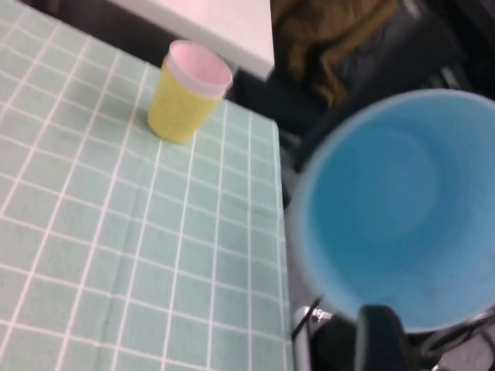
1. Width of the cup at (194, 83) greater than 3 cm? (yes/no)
Yes.
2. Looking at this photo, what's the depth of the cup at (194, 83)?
55.6 cm.
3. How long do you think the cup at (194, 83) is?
11.5 cm.
